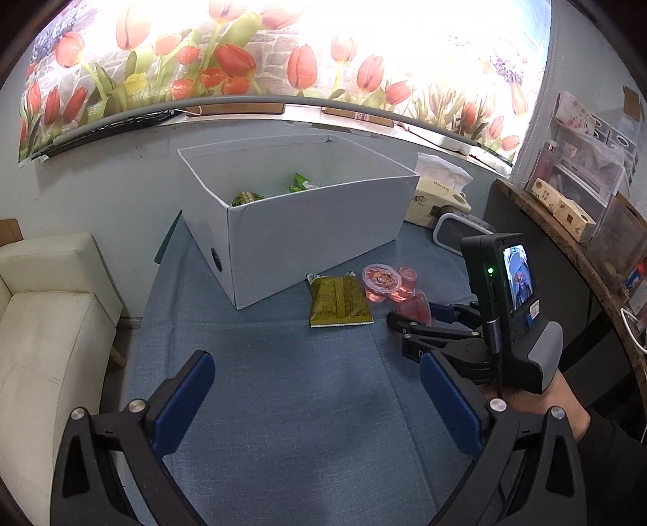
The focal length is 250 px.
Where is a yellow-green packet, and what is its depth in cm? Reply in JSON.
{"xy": [338, 298], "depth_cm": 26.0}
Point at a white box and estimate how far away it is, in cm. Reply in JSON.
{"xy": [266, 245], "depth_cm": 22.1}
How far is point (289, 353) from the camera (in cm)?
23.0
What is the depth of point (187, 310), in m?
0.240
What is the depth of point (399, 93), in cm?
42.5
